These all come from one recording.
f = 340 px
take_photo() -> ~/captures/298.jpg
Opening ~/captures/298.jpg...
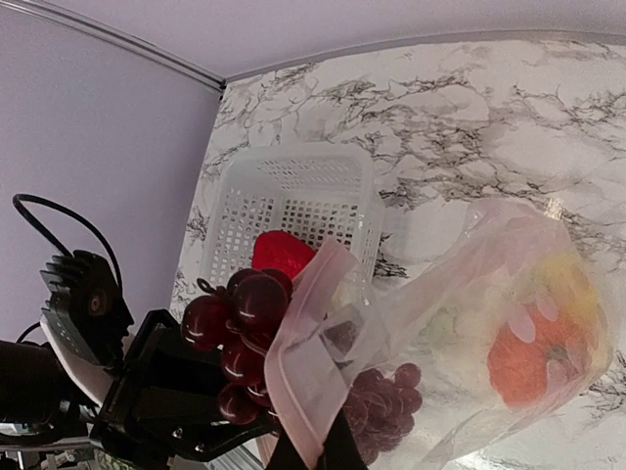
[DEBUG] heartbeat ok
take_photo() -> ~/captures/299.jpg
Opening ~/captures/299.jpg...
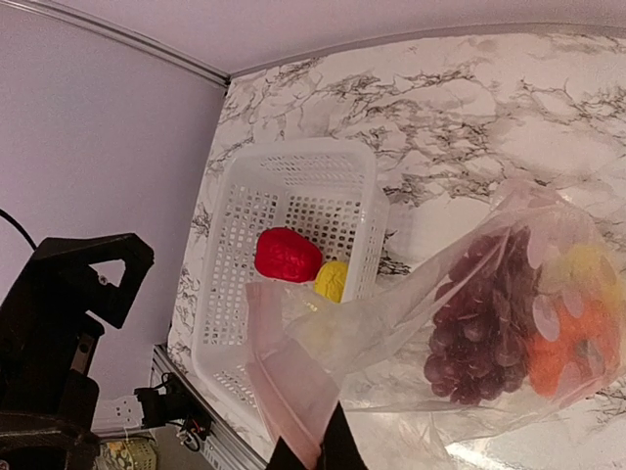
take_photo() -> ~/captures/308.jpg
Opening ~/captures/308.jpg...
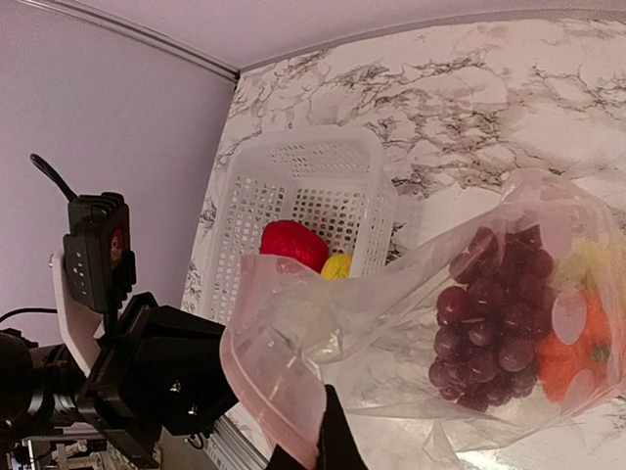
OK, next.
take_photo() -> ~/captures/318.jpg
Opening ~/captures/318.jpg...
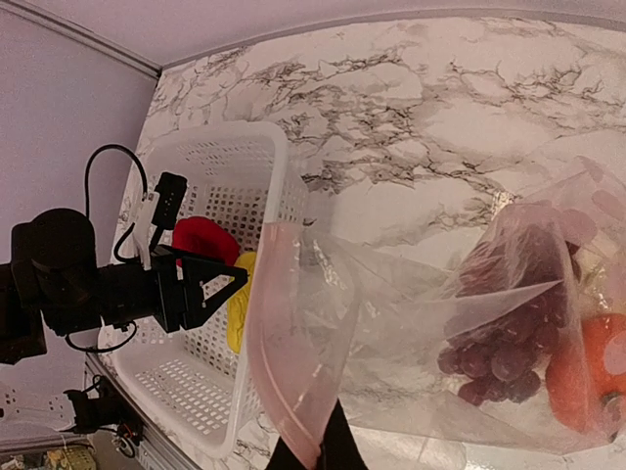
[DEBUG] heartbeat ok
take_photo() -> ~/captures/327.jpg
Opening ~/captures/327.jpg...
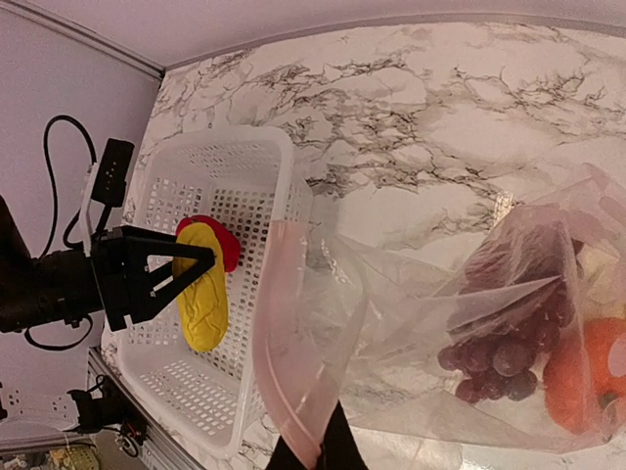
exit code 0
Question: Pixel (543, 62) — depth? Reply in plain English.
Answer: Somewhere near 26.4 cm.

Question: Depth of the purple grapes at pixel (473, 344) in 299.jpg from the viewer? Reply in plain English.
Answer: Depth: 27.2 cm.

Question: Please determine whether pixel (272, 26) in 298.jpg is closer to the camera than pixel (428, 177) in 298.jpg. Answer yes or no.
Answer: No.

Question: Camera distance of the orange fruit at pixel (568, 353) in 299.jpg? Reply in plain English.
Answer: Maybe 22.1 cm.

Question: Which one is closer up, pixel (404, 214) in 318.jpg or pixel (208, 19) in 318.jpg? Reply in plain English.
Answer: pixel (404, 214) in 318.jpg

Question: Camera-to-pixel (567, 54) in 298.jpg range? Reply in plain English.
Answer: Roughly 27.2 cm from the viewpoint.

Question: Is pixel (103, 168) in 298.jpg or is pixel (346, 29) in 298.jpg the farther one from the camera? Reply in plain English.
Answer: Pixel (103, 168) in 298.jpg is further away.

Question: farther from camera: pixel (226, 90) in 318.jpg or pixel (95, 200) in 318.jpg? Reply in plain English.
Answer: Looks like pixel (95, 200) in 318.jpg.

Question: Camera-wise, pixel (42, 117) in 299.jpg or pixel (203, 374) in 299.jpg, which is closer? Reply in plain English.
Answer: Pretty sure it's pixel (203, 374) in 299.jpg.

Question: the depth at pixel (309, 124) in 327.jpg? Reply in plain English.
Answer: Close to 42.3 cm.

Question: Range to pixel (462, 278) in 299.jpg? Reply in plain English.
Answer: The camera is 29.0 cm from pixel (462, 278) in 299.jpg.

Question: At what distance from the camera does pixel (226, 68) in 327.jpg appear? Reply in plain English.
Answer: That's 55.0 cm.

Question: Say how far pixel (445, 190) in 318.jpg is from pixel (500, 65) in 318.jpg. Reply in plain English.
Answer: About 15.5 cm, straight-line.

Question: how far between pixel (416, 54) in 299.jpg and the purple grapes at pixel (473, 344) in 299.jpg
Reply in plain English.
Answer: About 37.5 cm, straight-line.

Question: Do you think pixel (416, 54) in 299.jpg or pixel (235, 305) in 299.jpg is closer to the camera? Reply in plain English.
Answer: It's pixel (416, 54) in 299.jpg.

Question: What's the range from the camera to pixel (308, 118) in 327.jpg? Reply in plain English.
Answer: The depth is 42.5 cm.

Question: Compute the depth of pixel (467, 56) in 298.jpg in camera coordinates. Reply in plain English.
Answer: The camera is 36.4 cm from pixel (467, 56) in 298.jpg.

